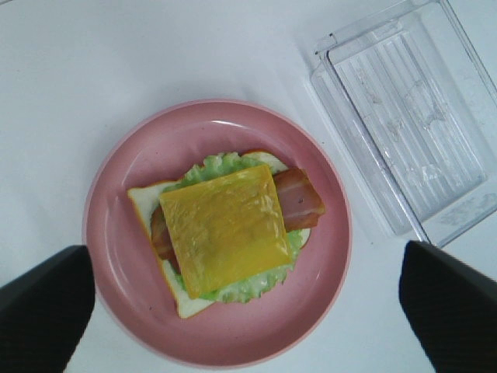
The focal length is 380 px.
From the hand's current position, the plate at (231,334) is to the left.
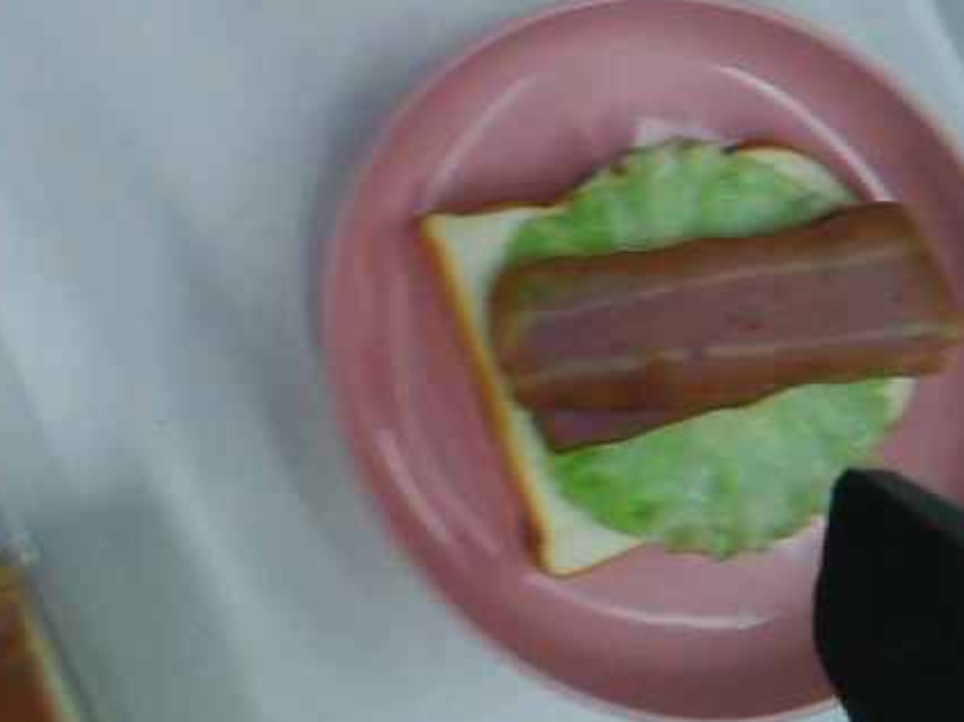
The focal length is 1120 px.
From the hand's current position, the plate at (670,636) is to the right.
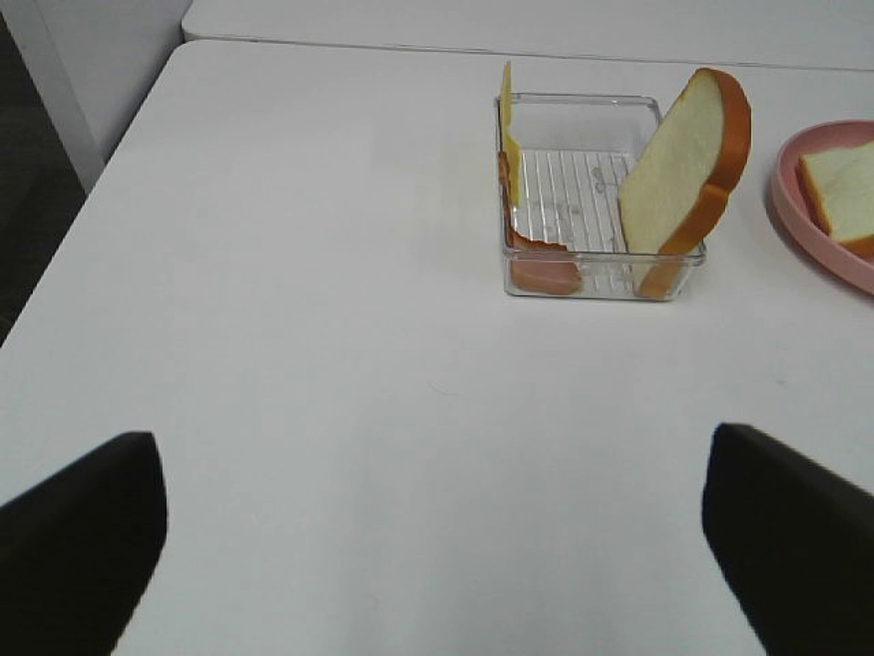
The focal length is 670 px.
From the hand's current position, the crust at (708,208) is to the right.
